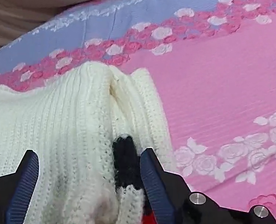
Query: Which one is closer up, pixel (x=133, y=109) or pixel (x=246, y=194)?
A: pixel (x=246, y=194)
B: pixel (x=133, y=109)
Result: A
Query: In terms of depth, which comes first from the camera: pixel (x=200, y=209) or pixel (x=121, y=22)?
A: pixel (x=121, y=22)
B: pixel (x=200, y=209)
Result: B
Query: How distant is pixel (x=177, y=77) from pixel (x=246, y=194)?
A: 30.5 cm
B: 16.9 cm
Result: B
